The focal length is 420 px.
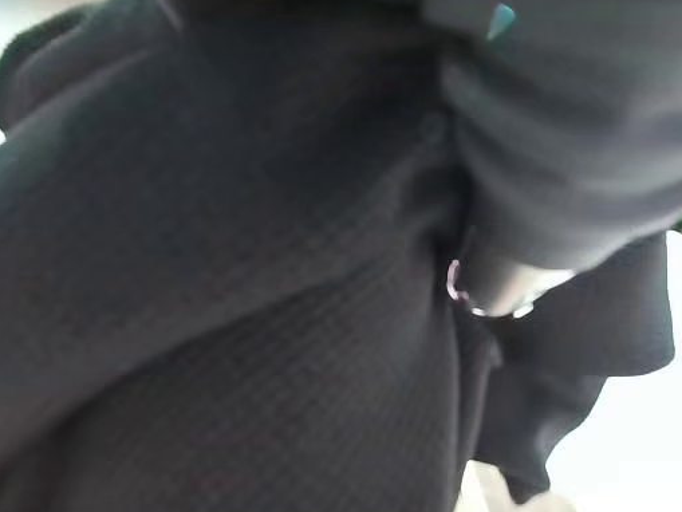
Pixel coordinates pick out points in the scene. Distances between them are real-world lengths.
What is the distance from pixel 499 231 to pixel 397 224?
1.03 inches

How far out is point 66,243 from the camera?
0.063 m

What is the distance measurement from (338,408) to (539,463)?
5.30 inches

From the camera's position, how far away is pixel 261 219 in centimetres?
6.3

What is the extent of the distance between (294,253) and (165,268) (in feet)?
0.061

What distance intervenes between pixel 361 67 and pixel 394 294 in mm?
36

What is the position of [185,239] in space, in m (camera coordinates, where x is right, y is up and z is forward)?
(-0.022, 0.002, 0.063)

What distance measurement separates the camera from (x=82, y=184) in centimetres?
6.3

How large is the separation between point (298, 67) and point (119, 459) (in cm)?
6.8

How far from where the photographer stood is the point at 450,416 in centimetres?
8.0

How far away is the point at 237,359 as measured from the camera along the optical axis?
0.068 meters

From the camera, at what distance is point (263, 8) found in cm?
6.8

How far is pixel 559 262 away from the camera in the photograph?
8.2 cm

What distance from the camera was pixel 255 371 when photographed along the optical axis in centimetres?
6.7

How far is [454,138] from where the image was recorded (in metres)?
0.070

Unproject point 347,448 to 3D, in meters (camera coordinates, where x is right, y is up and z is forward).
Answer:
(0.001, -0.032, 0.068)

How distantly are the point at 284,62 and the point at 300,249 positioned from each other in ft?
0.091

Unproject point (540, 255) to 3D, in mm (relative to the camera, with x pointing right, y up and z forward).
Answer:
(40, 0, 82)
